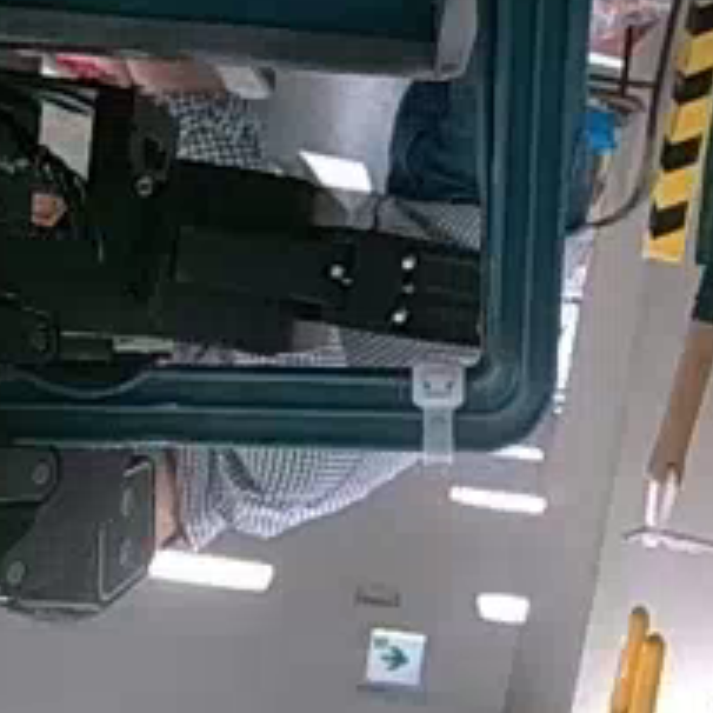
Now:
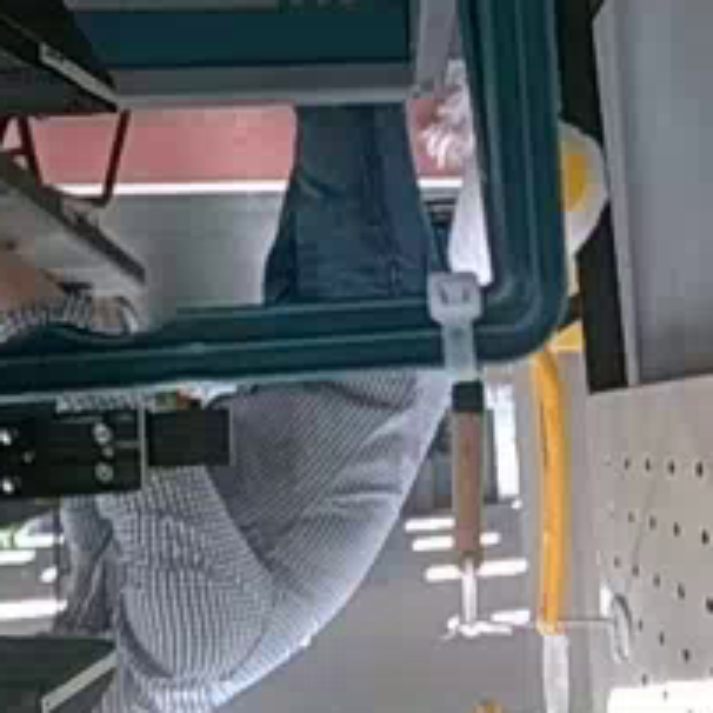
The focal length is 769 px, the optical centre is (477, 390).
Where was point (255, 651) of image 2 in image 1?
[341, 487]
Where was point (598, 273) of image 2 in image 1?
out of view
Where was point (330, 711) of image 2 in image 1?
[332, 546]
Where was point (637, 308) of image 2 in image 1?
out of view
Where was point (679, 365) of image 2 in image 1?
out of view
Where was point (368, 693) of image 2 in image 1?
[371, 539]
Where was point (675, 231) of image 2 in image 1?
out of view
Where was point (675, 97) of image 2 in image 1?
out of view
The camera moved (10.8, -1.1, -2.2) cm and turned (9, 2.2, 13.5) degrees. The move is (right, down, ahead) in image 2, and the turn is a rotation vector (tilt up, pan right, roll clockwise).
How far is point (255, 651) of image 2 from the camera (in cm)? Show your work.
Same point in image 1: (341, 487)
Lens distortion: small
Without the rotation = (341, 487) rotated by (-9, -2.2, -13.5) degrees = (347, 648)
Parallax in x = 347 - 255 = 92 px
Pixels from centre = 347 - 477 = -130 px
Depth = (focal length · move right - pixels from centre · move ahead) / parallax = (769 · 10.8 - (-130) · (-2.2)) / 92 = (8305.2 - 286) / 92 = 8019.2 / 92 = 87.2 cm
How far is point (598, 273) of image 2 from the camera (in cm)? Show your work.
Same point in image 1: out of view, so can't triangulate
Estimated depth ≈ 48.6 cm
